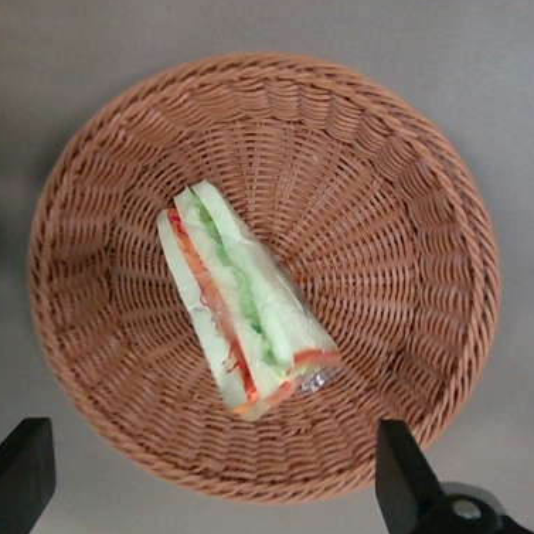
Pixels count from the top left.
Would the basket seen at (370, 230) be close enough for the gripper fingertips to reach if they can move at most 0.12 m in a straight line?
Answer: no
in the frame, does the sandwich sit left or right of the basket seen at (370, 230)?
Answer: left
